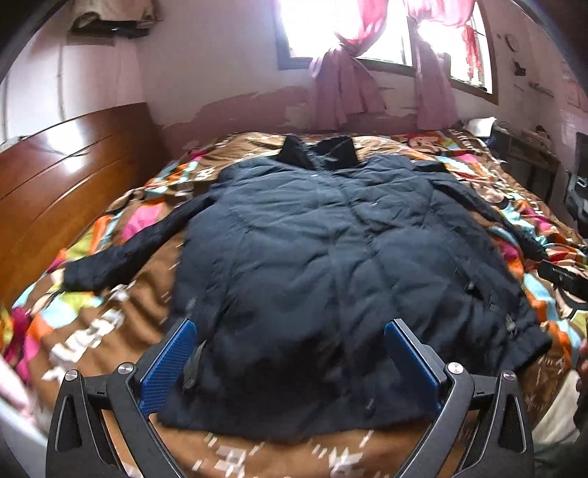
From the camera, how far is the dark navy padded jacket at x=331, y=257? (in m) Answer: I'd say 0.291 meters.
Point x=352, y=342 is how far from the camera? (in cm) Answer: It's roughly 20.4 centimeters from the lens.
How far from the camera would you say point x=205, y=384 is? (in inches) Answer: It's roughly 7.6 inches from the lens.
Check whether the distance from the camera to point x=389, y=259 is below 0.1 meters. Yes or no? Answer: No.
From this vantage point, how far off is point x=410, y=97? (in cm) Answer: Point x=410, y=97 sits about 104.6 centimeters away.
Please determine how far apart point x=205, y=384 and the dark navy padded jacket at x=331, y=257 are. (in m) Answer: Best guess: 0.213 meters.
